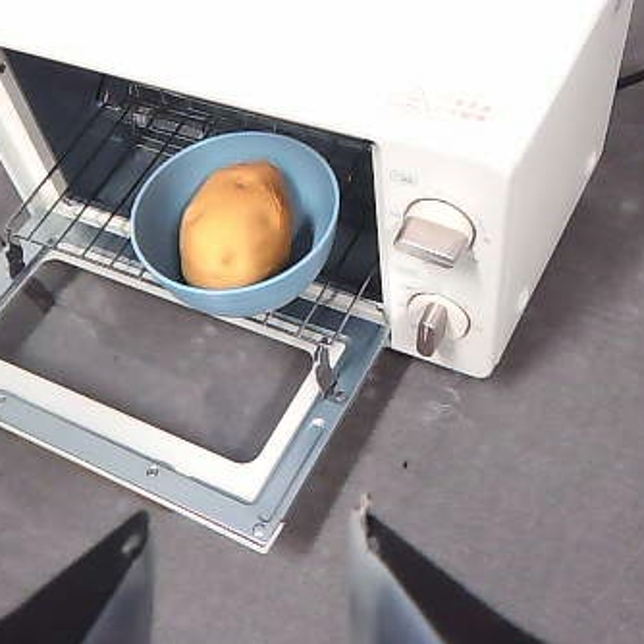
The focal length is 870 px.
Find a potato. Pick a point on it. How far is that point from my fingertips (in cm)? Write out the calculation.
Where the fingertips would meet: at (252, 533), depth ≈ 13.4 cm
Potato: at (238, 226), depth ≈ 47.3 cm
Ahead = object depth - fingertip depth = 47.3 - 13.4 = 33.9 cm
Right of the fingertips ≈ -0.8 cm
Down from the fingertips ≈ -10.2 cm
Straight-line distance = sqrt(ahead^2 + right^2 + down^2) = sqrt(33.9^2 + (-0.8)^2 + (-10.2)^2) = 35.4 cm
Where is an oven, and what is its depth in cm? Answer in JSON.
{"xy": [394, 2], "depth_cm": 44.8}
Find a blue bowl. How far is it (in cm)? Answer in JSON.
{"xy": [166, 214], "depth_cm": 51.4}
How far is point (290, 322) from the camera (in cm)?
59.5
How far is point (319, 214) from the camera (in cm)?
49.2
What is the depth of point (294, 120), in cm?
43.2
